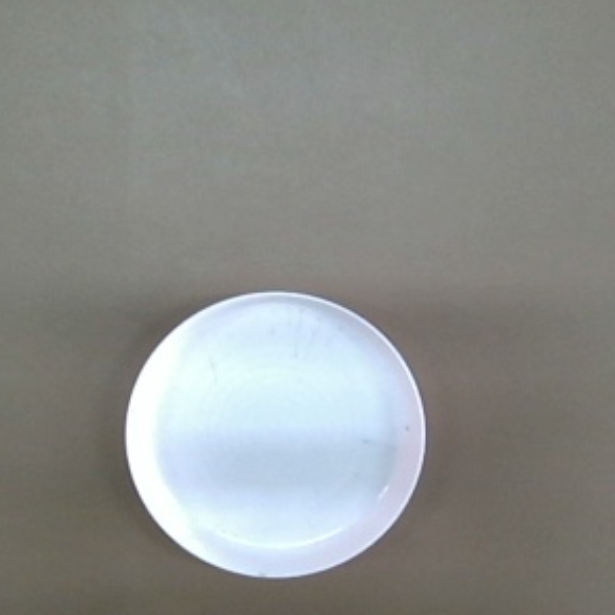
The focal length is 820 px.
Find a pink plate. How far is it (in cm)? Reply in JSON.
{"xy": [272, 430], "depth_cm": 51.9}
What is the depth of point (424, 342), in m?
0.51
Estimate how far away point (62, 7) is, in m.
0.46
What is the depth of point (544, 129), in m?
0.48
